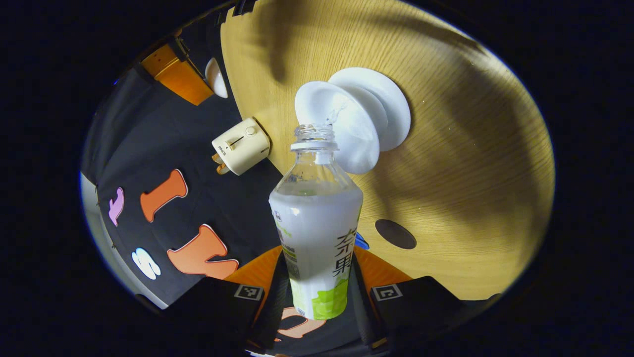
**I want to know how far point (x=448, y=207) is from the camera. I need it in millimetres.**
121mm.

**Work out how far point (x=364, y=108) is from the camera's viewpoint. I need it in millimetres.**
79mm.

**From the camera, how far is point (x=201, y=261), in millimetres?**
458mm.

